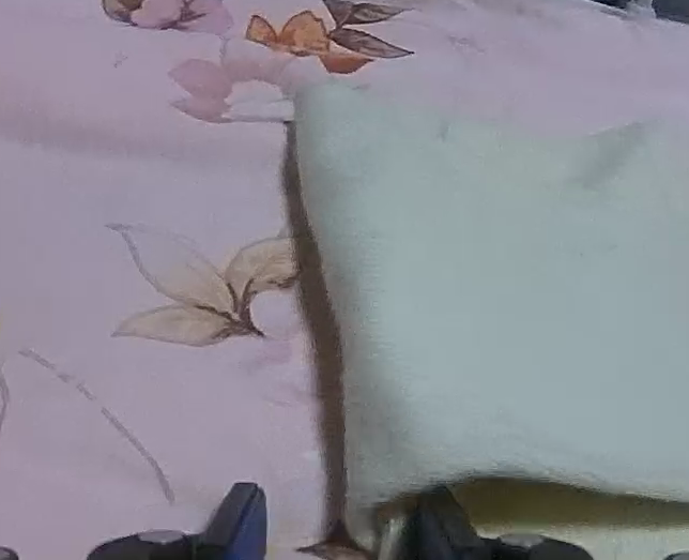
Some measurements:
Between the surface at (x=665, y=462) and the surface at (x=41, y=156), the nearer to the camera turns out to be the surface at (x=665, y=462).
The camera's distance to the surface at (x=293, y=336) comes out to 18.5 centimetres.
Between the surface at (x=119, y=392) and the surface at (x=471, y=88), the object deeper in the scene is the surface at (x=471, y=88).
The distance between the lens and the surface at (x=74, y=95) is 25.1 centimetres.
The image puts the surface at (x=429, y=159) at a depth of 23.3 centimetres.
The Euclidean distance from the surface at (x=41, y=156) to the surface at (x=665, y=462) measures 18.9 centimetres.
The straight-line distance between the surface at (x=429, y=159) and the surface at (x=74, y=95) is 11.9 centimetres.
